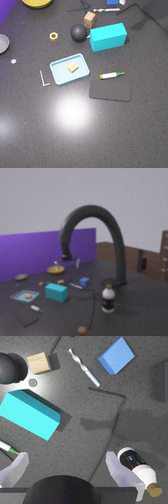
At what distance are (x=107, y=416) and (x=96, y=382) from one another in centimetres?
11.0

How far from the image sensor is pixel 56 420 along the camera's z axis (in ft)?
0.918

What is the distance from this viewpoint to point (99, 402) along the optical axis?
34.8cm

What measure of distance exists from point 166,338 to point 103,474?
45.4 cm

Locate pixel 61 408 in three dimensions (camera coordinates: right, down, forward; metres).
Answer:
(-0.067, -0.033, 0.337)

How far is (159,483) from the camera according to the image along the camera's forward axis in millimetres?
503

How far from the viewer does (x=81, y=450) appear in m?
0.395

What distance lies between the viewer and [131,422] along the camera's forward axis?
1.272 ft

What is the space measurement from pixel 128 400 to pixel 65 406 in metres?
0.187

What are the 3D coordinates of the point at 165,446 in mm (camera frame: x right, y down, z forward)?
(287, 94, 441)

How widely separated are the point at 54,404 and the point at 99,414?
0.448ft

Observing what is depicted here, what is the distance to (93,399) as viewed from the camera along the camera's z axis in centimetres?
34.2

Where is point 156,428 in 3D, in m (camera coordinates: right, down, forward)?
(0.238, 0.028, 0.409)

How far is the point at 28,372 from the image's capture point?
0.291 metres

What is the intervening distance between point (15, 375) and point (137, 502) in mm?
653

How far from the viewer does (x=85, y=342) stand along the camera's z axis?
0.953 ft

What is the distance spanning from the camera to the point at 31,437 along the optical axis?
1.154ft

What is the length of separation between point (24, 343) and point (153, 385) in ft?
1.193
